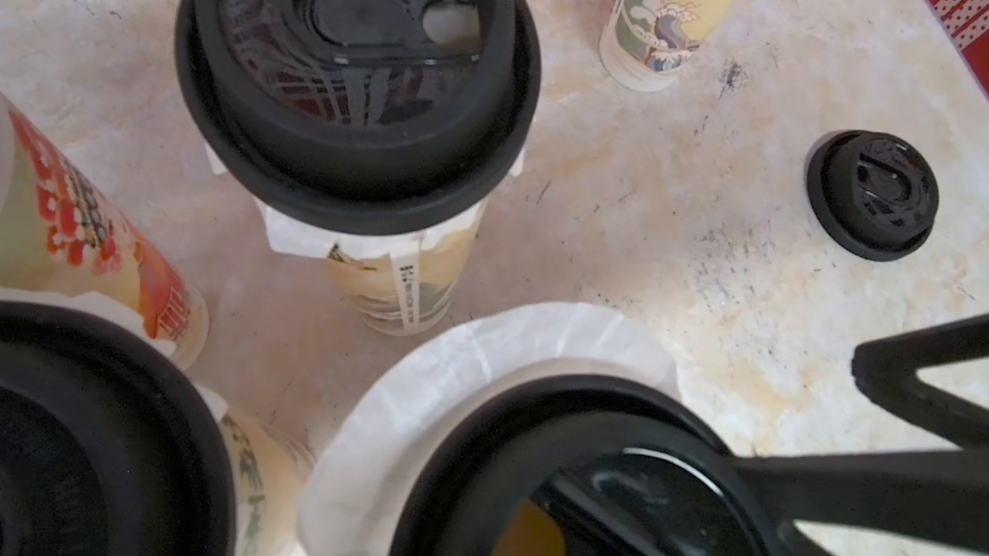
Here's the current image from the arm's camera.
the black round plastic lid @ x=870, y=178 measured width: 8.5 centimeters
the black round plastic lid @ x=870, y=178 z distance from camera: 34.1 centimeters
